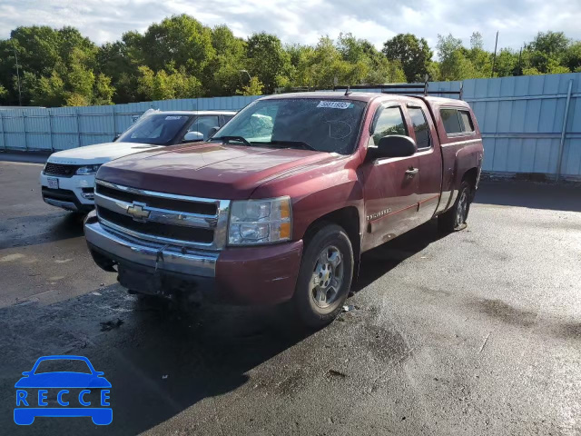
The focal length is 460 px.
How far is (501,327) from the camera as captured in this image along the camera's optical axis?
4.00m

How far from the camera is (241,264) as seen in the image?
10.1 ft

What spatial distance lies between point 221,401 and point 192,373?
39cm

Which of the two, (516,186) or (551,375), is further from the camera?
(516,186)

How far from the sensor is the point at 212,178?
3.24 m

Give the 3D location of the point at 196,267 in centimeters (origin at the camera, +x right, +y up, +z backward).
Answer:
(-64, -34, -312)

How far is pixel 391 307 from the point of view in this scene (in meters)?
4.37

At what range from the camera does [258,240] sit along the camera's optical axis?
3.19m

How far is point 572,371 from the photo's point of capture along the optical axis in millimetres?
3277

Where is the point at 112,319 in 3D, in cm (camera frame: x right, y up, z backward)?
(-158, -89, -405)

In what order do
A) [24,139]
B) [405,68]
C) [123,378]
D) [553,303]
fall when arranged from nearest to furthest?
[123,378]
[553,303]
[24,139]
[405,68]

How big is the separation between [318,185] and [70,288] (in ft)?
9.77

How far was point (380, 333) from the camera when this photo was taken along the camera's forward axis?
3.84 meters

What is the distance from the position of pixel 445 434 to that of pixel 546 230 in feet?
19.5

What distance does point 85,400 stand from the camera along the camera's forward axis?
9.55 ft

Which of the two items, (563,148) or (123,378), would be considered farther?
(563,148)

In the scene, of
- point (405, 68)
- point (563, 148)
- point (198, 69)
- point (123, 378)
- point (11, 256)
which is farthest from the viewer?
point (405, 68)

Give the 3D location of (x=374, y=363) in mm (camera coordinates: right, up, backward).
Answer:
(618, -1072, -3373)

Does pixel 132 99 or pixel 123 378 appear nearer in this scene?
pixel 123 378

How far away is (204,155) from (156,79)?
52.6 m

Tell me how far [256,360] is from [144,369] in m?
0.79

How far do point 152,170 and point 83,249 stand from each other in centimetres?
330

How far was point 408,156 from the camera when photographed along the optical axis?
179 inches
